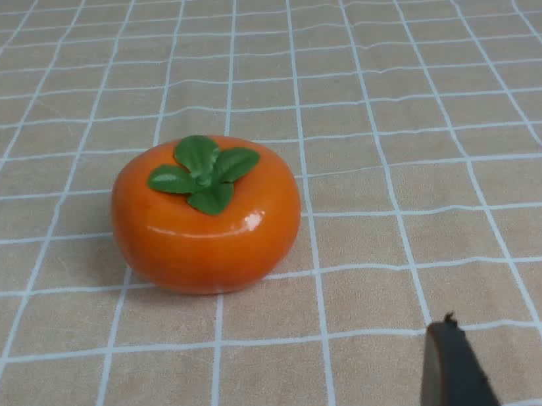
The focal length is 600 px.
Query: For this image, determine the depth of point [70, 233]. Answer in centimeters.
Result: Approximately 33.4 centimeters.
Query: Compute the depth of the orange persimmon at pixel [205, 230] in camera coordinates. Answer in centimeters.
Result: Approximately 25.3 centimeters.
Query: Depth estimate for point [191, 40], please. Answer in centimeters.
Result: Approximately 50.9 centimeters.
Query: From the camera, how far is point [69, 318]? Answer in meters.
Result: Approximately 0.286 meters.
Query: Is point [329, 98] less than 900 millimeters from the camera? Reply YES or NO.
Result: YES.
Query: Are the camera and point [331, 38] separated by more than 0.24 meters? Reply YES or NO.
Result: YES.
